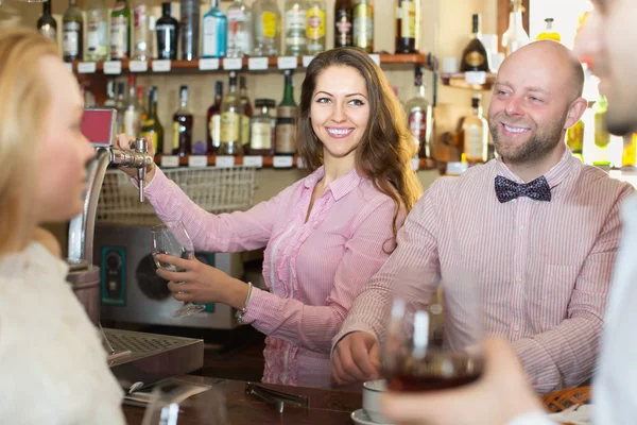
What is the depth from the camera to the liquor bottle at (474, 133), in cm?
325.6
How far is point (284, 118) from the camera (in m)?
3.375
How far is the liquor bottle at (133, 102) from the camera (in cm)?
364.3
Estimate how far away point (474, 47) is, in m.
3.295
